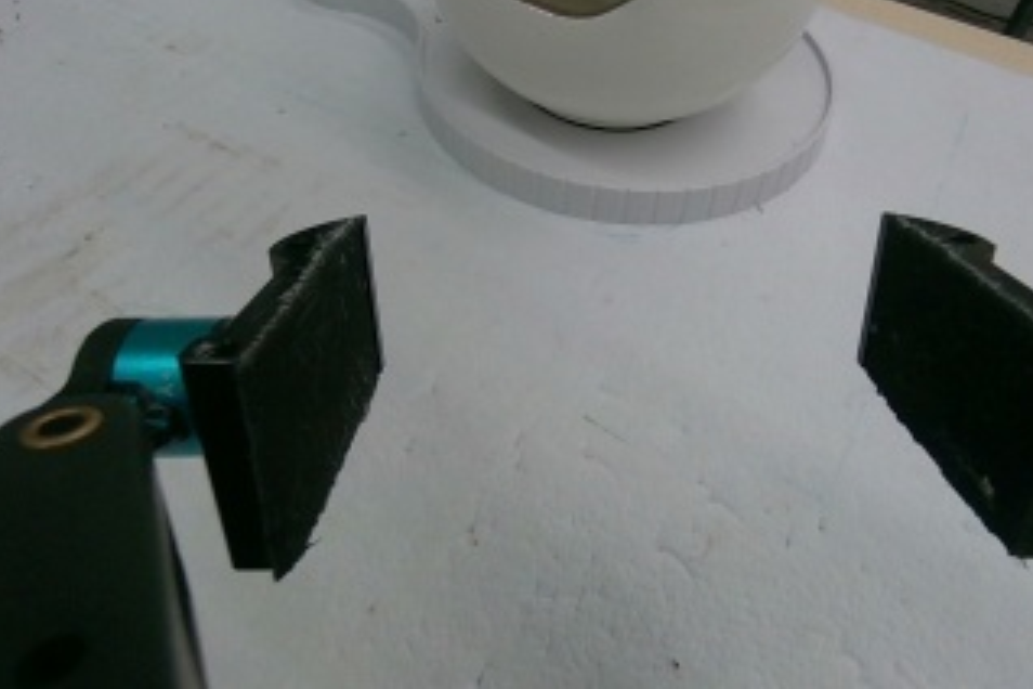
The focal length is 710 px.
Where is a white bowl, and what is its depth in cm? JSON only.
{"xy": [628, 63], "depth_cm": 20.4}
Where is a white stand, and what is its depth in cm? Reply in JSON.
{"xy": [693, 170], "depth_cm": 24.3}
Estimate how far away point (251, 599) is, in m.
0.158
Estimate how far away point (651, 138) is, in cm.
25.2
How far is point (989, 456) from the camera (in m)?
0.085
